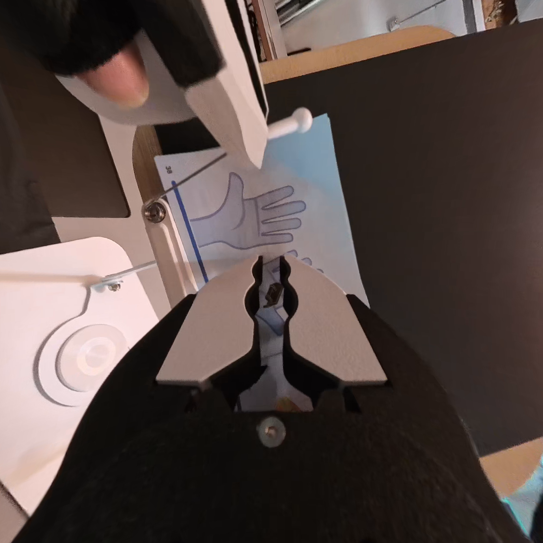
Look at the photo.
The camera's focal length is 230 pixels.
The camera is separated from the spot at x=285, y=127 by 10.8 cm.
The spot at x=241, y=204 is at a depth of 14.0 cm.
The spot at x=466, y=370 sits 16.5 cm from the camera.
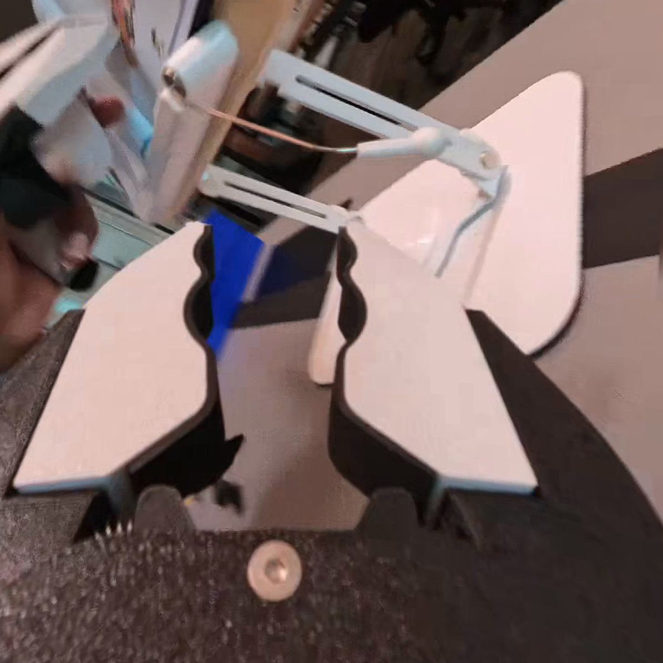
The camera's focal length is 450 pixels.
The camera is separated from the spot at x=333, y=130 by 353.7 cm.
The spot at x=413, y=227 is at a depth of 29.6 cm.
The spot at x=586, y=142 sits 21.1 cm from the camera.
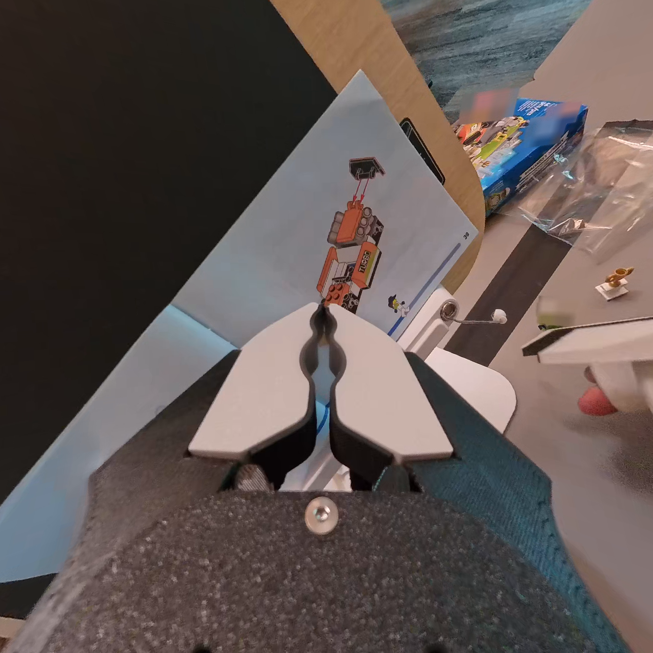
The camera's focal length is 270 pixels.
The camera is separated from the spot at x=423, y=277 by 15.6 cm.
The spot at x=561, y=403 is at a depth of 24.4 cm.
The spot at x=564, y=399 sits 24.4 cm from the camera.
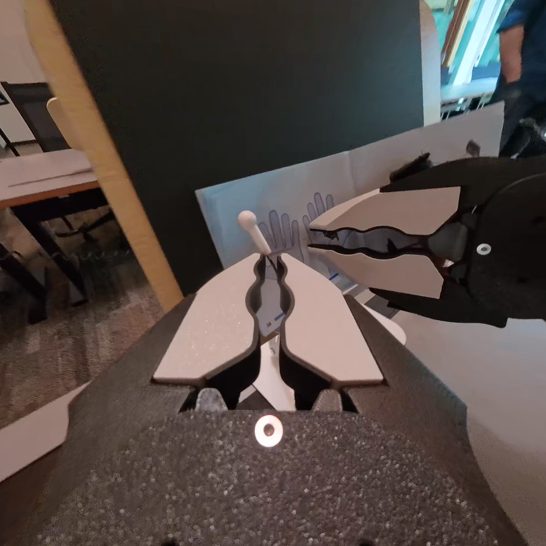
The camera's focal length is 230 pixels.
The camera is separated from the spot at x=50, y=445 by 26.6 cm.
The spot at x=194, y=535 is at a depth of 3.6 cm.
The spot at x=351, y=221 sits 15.6 cm from the camera.
